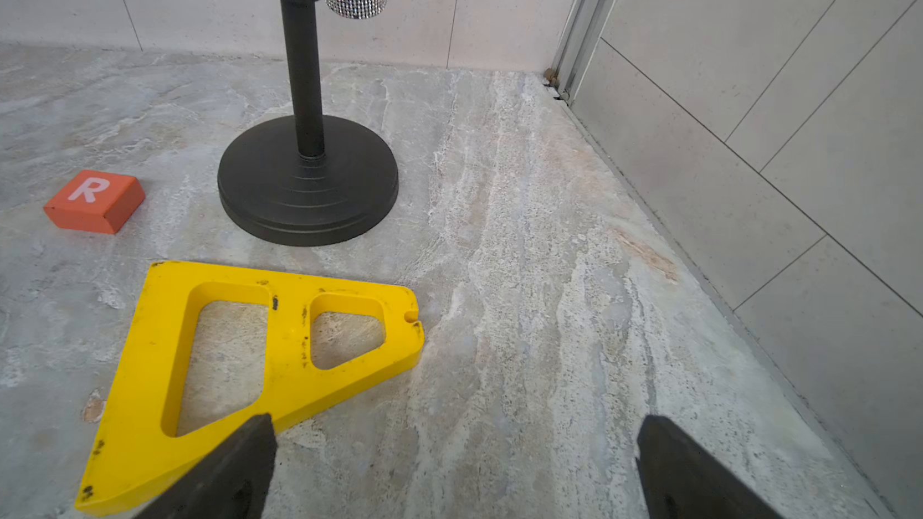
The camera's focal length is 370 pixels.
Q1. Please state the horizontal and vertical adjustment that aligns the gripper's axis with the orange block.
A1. Left by 19.5 cm and up by 0.7 cm.

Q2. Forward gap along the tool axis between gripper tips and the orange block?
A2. 13.3 cm.

